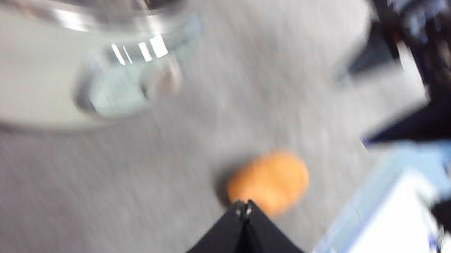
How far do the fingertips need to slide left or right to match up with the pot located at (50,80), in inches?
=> 5.1 inches to the left, roughly.
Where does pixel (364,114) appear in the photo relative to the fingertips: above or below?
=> Pixel (364,114) appears above the fingertips in the photo.
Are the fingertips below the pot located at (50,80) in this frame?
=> Yes.
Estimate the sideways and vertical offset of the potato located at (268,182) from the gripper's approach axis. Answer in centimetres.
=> Move the gripper 2.4 centimetres to the right and 9.7 centimetres down.
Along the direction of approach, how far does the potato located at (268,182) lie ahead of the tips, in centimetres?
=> About 21.1 centimetres, forward only.
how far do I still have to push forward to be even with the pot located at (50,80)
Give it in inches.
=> Around 5.2 inches to go.
